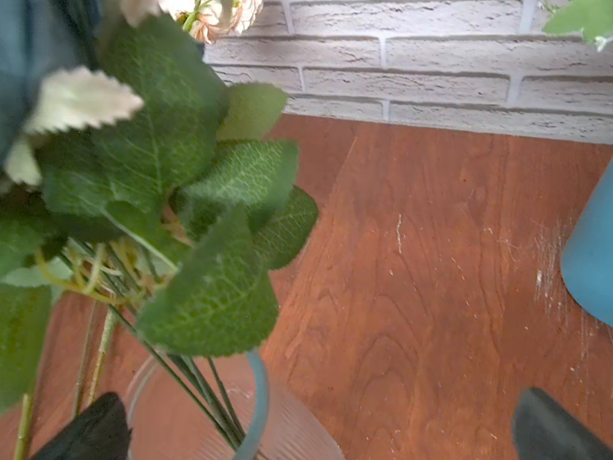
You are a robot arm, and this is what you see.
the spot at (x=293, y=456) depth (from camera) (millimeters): 205
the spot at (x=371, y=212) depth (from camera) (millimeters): 476
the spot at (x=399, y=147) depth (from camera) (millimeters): 534
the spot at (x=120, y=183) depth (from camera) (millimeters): 115
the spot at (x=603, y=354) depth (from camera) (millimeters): 334
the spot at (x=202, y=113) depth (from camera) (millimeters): 121
